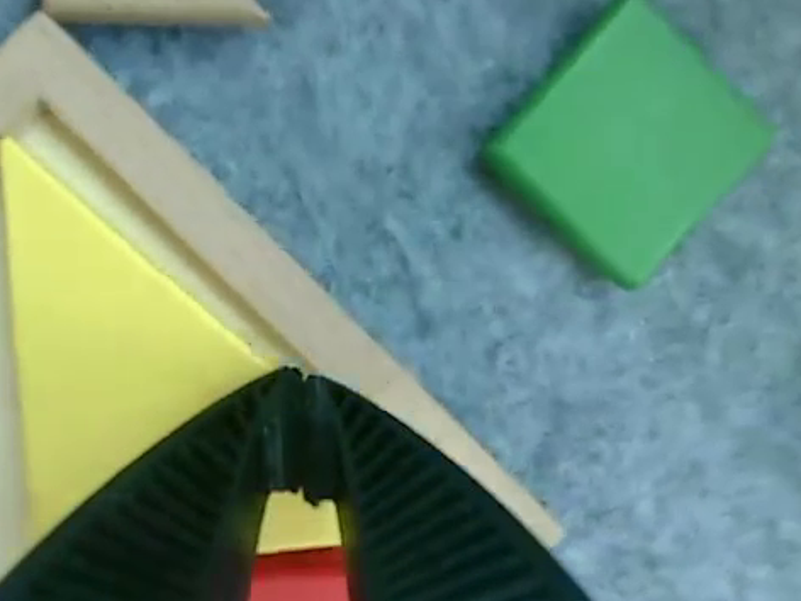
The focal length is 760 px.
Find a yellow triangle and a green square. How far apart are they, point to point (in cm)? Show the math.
Yellow triangle: pixel (114, 333), depth ~ 11.7 cm
Green square: pixel (630, 158), depth ~ 12.3 cm
Gap across the image ~ 8.6 cm
Depth gap = 12.3 - 11.7 = 0.6 cm
Straight-line distance = sqrt(gap across the image**2 + depth gap**2) = sqrt(8.6**2 + 0.6**2) = 8.6 cm
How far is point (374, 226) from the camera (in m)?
0.130
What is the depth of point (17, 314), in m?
0.116
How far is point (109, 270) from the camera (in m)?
0.117
